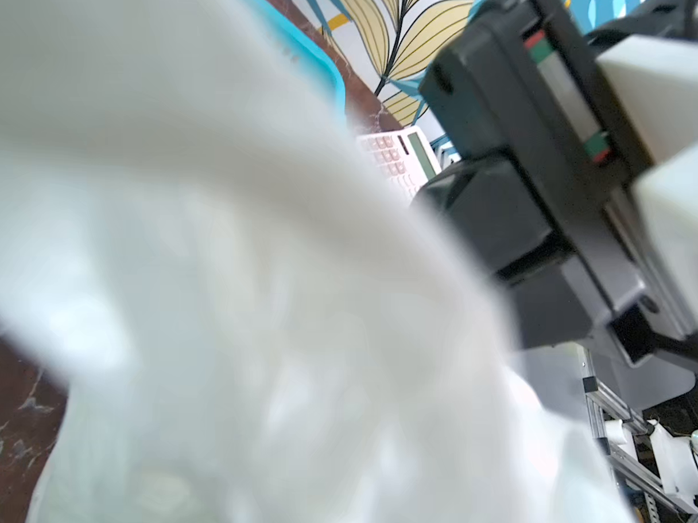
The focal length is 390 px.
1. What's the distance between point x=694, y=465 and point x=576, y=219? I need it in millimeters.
1167
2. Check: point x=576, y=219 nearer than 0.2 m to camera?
yes
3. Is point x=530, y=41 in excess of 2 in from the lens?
yes
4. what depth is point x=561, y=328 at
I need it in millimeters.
93
